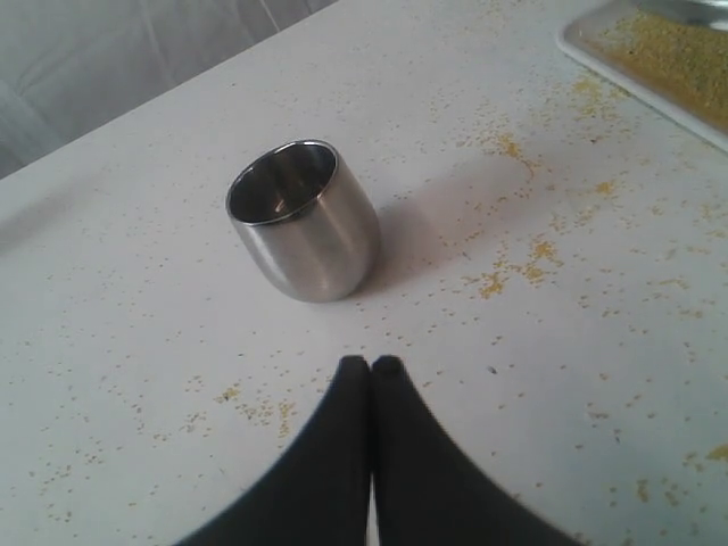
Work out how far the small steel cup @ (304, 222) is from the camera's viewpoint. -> 27.9 cm.
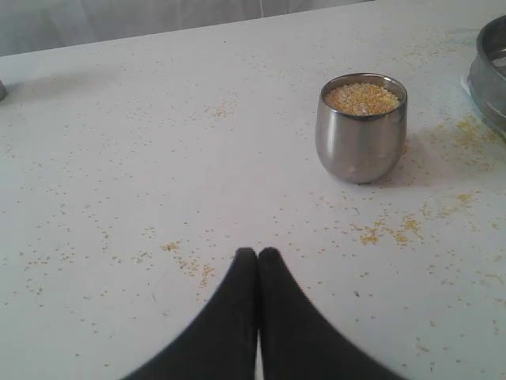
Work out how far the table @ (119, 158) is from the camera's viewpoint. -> 41.3 cm.
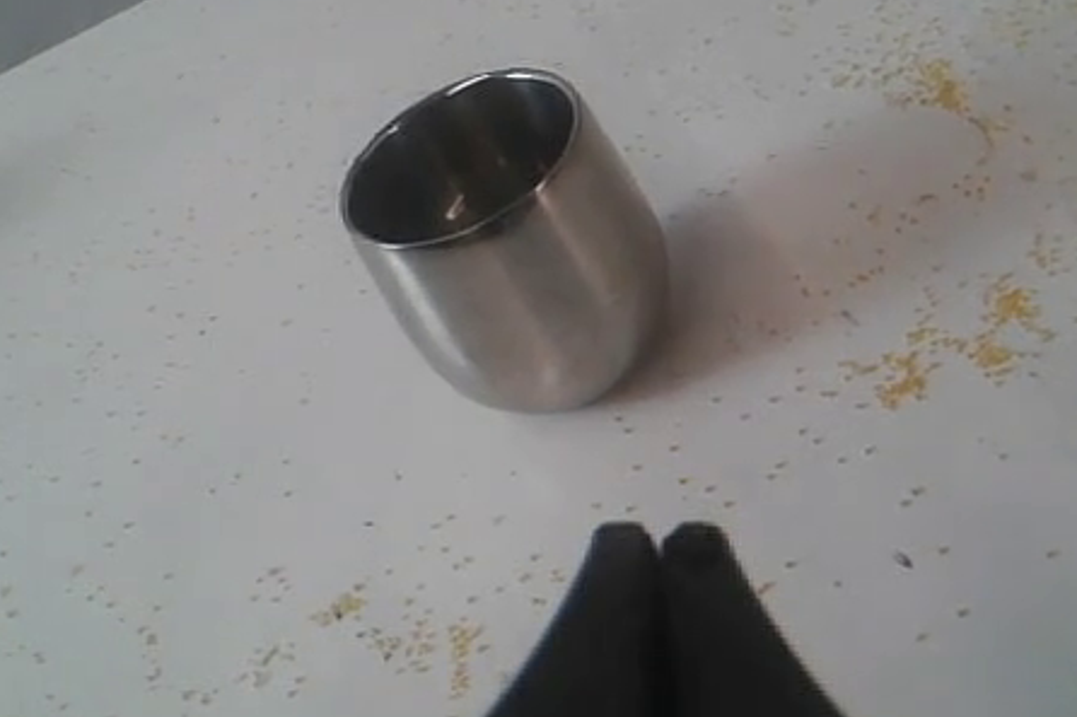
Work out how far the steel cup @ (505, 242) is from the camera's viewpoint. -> 27.9 cm.
